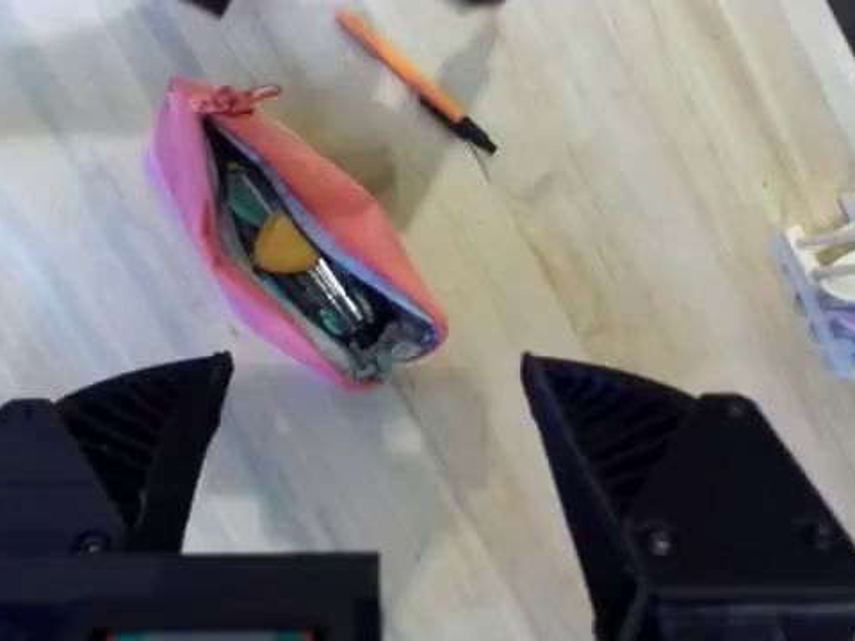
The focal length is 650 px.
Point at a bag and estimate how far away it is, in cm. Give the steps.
Location: (294, 251)
Edges: (195, 81), (384, 379)
Apparent size = sqrt((384 - 195)^2 + (379 - 81)^2) = 353 px
Physical size: about 20.9 cm
Depth = focal length * physical size / apparent size = 650 * 20.9 / 353 = 38.5 cm
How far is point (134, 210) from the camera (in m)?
0.432
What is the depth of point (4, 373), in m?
0.418
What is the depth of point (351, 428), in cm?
45.2
